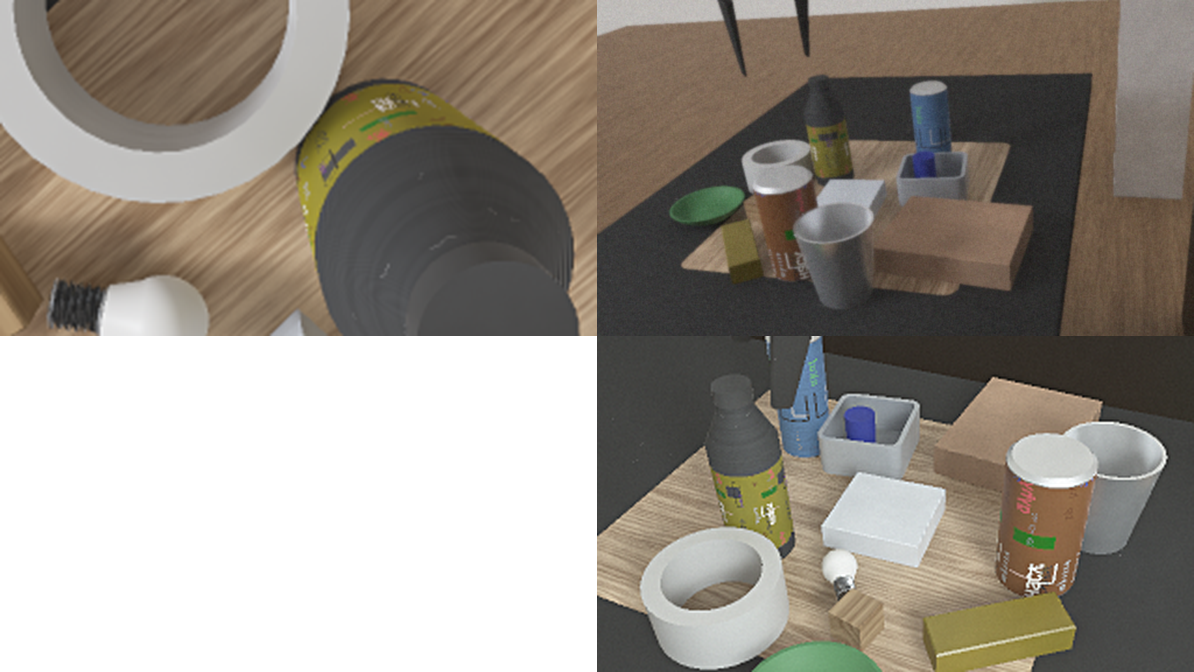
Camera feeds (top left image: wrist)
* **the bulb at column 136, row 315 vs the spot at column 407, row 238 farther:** The bulb at column 136, row 315.
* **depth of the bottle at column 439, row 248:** 21 cm.
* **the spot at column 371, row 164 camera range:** 23 cm.
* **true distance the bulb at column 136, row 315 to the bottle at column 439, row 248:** 15 cm.
